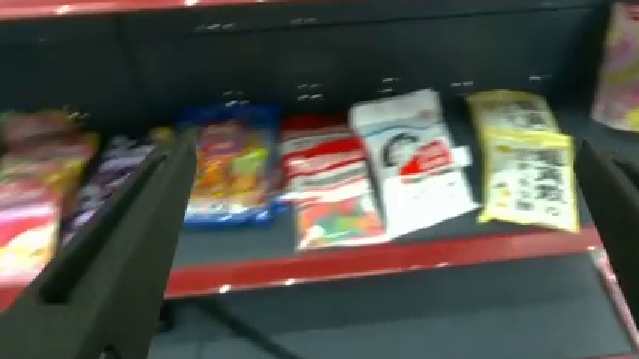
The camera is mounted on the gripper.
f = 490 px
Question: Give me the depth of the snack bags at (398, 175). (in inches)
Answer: Close to 27.8 in.

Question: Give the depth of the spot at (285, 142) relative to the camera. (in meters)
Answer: It's 0.802 m away.

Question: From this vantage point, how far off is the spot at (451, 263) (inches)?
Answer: Somewhere near 27.3 in.

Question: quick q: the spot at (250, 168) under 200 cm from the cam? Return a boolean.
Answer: true

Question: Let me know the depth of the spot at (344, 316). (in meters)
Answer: I'd say 1.027 m.

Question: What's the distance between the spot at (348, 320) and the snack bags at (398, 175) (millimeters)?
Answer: Around 434 mm.

